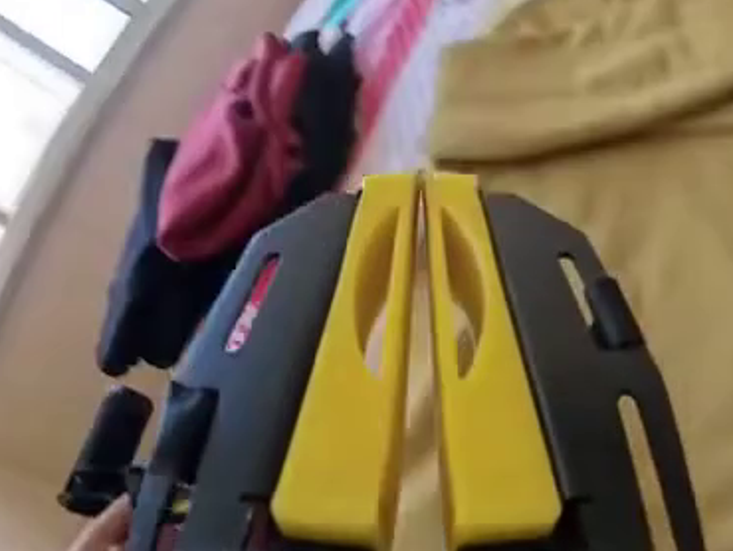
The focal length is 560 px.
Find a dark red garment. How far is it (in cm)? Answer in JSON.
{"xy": [234, 165], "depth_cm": 64.1}
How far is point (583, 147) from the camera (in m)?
0.40
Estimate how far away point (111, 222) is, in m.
1.56
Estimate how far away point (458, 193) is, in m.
0.11
